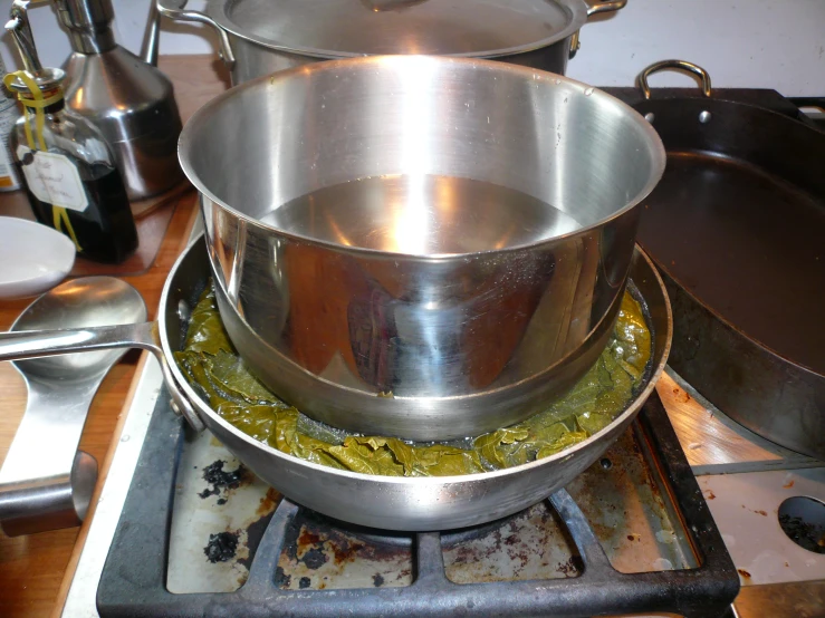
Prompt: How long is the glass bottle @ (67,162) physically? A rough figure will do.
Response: around 17 cm

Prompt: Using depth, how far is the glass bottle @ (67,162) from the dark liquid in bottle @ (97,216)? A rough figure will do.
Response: Around 4 cm.

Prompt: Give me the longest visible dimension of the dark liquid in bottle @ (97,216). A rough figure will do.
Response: I'd guess 10 cm.

